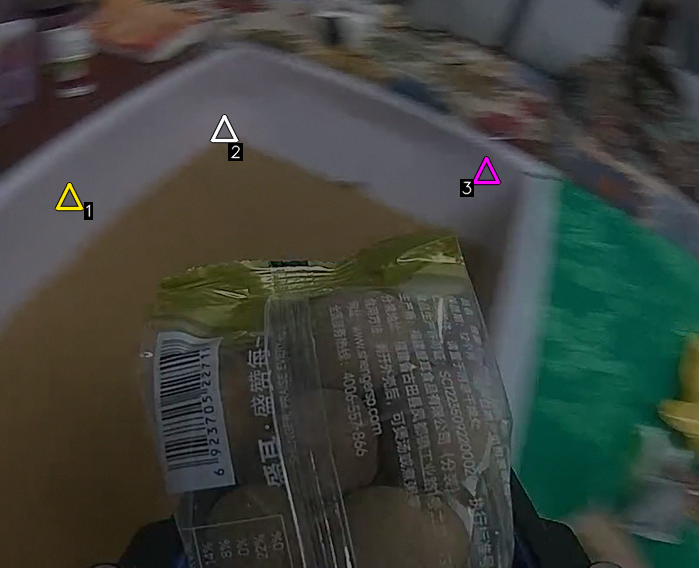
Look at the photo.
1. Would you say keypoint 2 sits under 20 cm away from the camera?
No.
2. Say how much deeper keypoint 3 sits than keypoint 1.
11.7 cm.
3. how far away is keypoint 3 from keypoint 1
32.5 cm.
